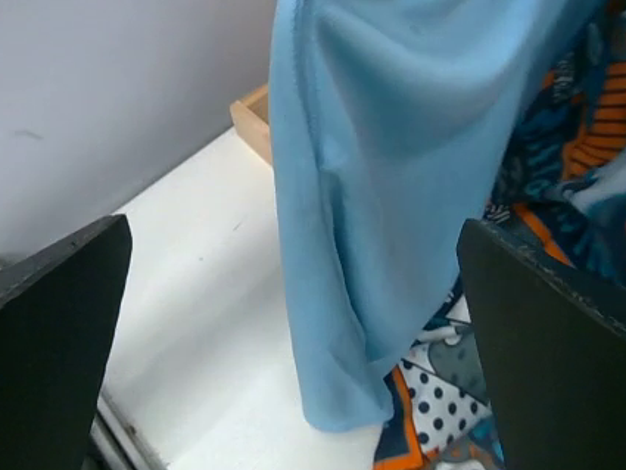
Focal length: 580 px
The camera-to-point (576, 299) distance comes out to 92 millimeters.
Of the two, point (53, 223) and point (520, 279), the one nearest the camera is point (520, 279).
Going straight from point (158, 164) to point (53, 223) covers 149 millimeters.
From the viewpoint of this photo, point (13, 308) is 92 millimeters away.
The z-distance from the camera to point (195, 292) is 661 millimeters.
